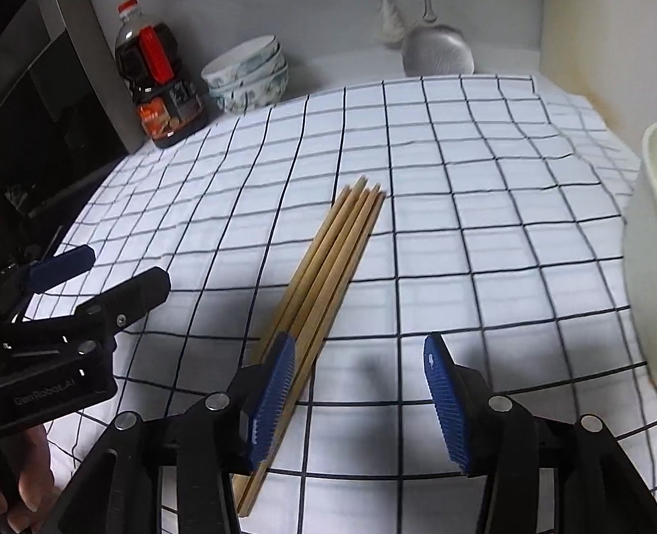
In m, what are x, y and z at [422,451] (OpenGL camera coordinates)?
(0.043, -0.089, -0.131)

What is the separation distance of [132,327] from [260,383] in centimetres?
19.8

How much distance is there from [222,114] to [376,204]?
1.246ft

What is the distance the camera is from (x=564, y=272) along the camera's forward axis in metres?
0.166

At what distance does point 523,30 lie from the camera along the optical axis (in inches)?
13.09

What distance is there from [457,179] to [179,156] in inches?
13.89

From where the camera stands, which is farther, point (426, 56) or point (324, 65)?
point (324, 65)

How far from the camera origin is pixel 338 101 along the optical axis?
34.9 cm

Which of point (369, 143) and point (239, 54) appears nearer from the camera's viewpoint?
point (369, 143)

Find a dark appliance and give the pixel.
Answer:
(19, 85)

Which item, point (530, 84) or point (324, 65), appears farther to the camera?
point (324, 65)

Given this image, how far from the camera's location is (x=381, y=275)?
7.97 inches

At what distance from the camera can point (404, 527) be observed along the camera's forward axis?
10.8 centimetres

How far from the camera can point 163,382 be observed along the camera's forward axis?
0.187m

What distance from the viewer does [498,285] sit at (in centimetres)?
17.6

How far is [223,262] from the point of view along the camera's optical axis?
24.6cm

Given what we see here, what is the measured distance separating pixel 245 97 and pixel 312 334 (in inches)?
13.41

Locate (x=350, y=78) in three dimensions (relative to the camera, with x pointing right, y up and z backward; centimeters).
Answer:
(2.8, 29.8, -44.4)
